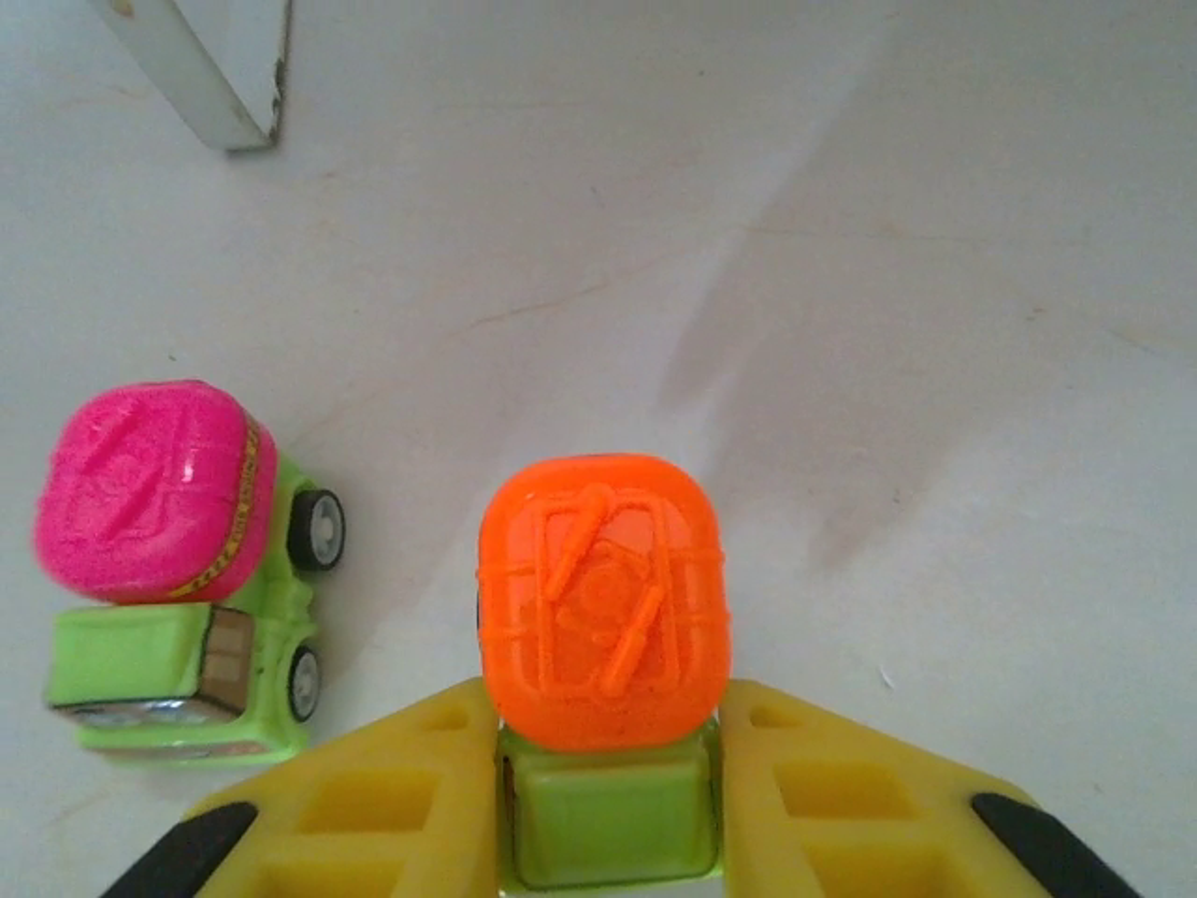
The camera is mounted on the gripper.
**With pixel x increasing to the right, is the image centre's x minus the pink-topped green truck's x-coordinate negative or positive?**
positive

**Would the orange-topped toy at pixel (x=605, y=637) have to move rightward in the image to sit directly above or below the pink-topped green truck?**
no

